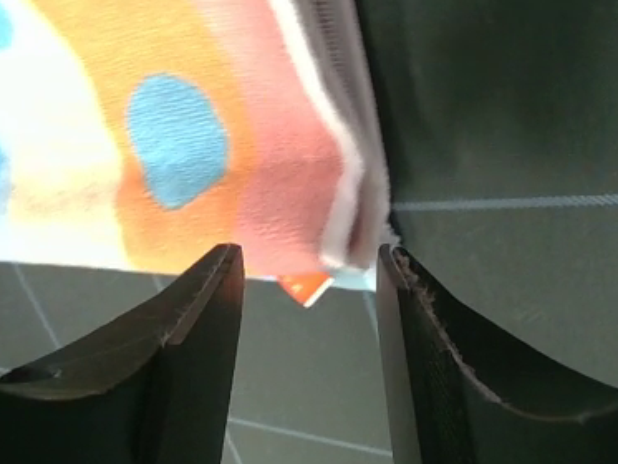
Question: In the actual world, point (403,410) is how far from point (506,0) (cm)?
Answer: Best guess: 9.7 cm.

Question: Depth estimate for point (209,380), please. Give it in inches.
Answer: I'd say 4.2 in.

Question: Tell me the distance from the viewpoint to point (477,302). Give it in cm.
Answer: It's 19.8 cm away.

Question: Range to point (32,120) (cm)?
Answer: The depth is 23.9 cm.

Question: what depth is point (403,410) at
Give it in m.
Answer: Roughly 0.111 m.

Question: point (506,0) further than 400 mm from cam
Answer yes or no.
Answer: no

